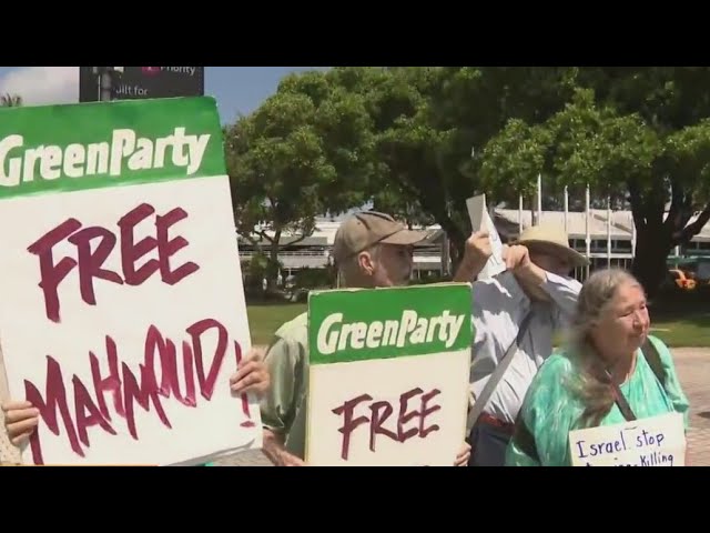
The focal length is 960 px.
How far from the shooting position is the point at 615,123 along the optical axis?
17.8 meters

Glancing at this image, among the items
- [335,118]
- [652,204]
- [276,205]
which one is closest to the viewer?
[652,204]

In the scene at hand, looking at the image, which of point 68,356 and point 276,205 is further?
point 276,205

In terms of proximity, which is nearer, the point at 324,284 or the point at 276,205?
the point at 324,284

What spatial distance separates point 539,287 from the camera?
335 centimetres

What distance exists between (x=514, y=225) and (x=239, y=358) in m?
38.7

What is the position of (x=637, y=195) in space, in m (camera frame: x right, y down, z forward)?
(6.61, -1.65, 22.45)

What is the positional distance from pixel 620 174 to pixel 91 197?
55.1ft

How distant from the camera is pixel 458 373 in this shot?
103 inches

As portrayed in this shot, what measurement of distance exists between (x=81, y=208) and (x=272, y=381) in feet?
2.71

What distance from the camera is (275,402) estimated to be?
2752 mm

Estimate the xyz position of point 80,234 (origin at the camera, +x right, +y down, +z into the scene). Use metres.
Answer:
(-0.62, -0.07, 2.18)

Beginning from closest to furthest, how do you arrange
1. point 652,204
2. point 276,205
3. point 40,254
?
point 40,254, point 652,204, point 276,205

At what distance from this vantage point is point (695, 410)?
9617 millimetres

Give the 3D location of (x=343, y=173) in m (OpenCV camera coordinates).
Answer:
(-0.35, -2.77, 28.67)

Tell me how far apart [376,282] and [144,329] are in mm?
884

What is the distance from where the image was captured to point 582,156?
17.5m

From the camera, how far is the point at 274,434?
2752mm

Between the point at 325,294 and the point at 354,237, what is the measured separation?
53 cm

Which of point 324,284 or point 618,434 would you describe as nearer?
point 618,434

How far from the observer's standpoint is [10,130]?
2.12 m

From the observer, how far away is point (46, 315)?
213cm

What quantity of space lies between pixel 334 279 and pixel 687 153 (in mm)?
15099
